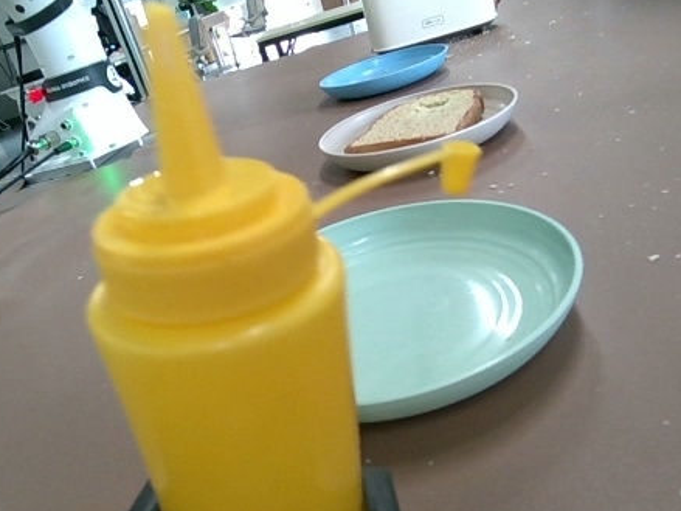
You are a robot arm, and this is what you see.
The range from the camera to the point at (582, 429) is 23 cm.
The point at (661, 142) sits 46 cm from the camera.
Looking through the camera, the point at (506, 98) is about 60 cm away.
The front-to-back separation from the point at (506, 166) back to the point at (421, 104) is 16 cm.
